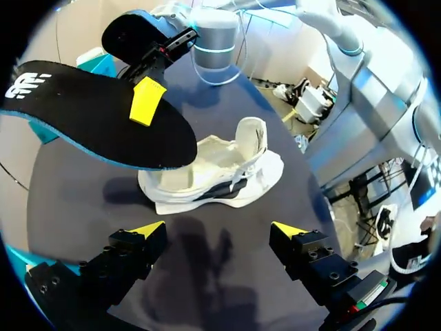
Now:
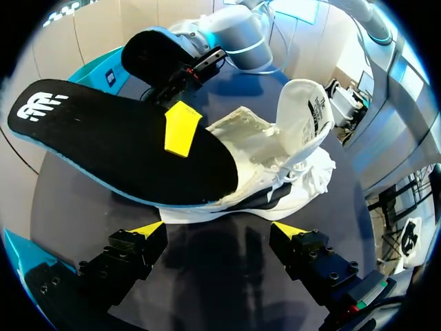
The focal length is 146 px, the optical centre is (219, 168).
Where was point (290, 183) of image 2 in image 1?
[246, 179]
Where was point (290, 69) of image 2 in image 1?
[261, 68]
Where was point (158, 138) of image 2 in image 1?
moved
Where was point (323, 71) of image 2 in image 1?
[294, 70]
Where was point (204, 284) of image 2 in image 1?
[190, 259]
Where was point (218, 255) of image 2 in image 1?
[197, 235]
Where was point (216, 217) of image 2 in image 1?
[193, 207]
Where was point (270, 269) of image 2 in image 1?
[237, 244]
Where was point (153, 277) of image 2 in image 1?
hidden
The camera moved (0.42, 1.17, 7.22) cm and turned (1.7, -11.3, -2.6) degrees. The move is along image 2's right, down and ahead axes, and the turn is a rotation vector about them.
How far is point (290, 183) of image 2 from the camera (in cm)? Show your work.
Match in image 1: (246, 179)
Lens distortion: too large to triangulate
Depth ≈ 15.9 cm
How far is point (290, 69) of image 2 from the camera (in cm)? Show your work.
Match in image 1: (261, 68)
Lens distortion: too large to triangulate
Depth ≈ 175.6 cm
